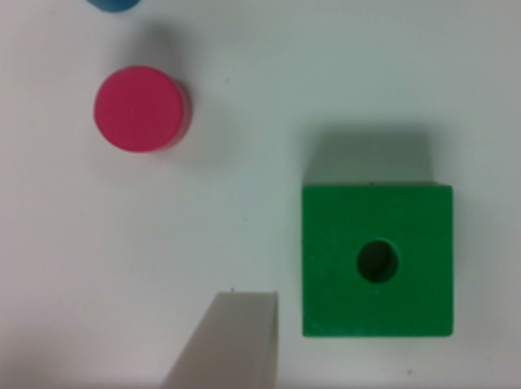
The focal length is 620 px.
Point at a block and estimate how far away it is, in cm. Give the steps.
Pixel: (378, 240)
Edge pixels: (378, 186), (378, 335)
Span in the image = 335 - 186 = 149 px
Actual span: about 5.8 cm
Distance = focal length * actual span / span in the image = 620 * 5.8 / 149 = 24.1 cm
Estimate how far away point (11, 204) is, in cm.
27.0
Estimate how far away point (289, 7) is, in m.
0.27
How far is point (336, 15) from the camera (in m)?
0.27
